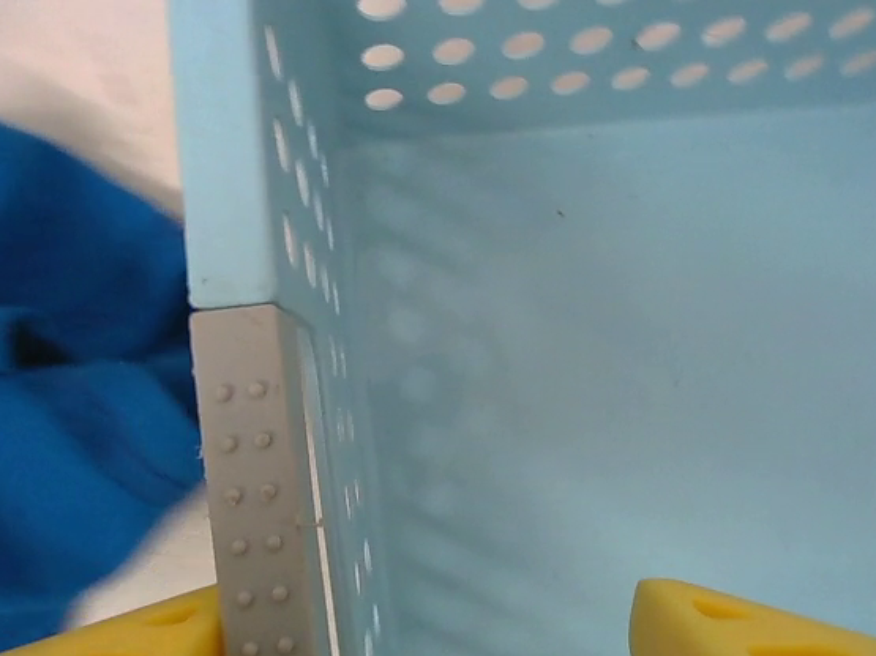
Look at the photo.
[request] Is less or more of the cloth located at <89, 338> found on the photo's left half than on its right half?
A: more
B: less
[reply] A
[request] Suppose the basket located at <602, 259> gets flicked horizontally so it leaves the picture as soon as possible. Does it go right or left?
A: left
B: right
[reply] B
